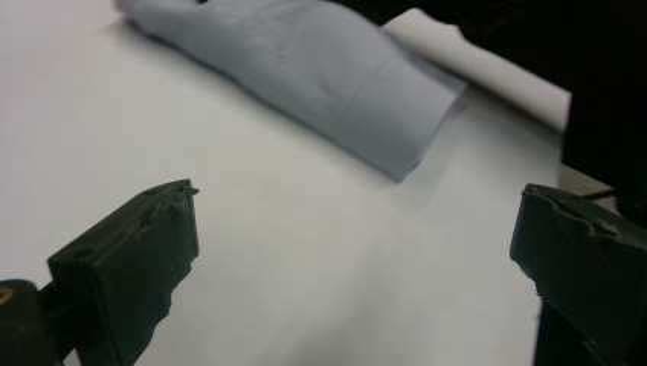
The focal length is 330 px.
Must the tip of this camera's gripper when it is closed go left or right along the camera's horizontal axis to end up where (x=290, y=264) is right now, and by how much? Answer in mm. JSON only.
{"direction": "left", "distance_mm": 26}

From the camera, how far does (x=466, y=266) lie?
189mm

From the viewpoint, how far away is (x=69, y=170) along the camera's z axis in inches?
6.85

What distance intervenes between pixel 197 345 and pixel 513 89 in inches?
15.48

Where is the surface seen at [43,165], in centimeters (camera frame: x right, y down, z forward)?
(-14.7, -0.9, 17.3)

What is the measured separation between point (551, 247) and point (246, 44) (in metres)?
0.22

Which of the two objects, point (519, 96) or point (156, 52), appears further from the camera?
point (519, 96)

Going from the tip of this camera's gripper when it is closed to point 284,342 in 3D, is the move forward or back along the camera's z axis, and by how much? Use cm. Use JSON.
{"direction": "forward", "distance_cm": 2.7}

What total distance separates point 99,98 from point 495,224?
27.2cm

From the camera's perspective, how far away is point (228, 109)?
23.7cm

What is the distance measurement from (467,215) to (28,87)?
29.3 centimetres

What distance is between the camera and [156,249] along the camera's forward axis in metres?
0.07

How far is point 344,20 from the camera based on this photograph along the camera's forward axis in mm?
236

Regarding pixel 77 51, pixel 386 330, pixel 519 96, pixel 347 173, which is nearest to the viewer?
pixel 386 330

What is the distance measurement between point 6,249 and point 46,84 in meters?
0.12

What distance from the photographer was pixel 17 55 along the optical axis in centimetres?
22.6

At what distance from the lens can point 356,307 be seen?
0.16m

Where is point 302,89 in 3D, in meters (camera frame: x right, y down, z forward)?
(-0.014, -0.065, 0.228)

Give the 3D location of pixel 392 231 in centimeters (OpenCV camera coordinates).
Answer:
(4.0, 2.8, 19.4)

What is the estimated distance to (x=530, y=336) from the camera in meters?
0.17

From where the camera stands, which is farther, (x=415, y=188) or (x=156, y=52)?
(x=156, y=52)

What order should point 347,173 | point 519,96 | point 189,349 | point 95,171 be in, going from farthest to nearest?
point 519,96 > point 347,173 > point 95,171 > point 189,349

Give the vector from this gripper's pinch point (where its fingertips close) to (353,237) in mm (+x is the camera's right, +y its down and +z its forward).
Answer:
(7, 23, 72)

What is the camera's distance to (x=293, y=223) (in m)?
0.18

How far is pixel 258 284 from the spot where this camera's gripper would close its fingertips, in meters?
0.07

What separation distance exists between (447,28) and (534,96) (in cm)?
16.6

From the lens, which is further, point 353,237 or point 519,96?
point 519,96
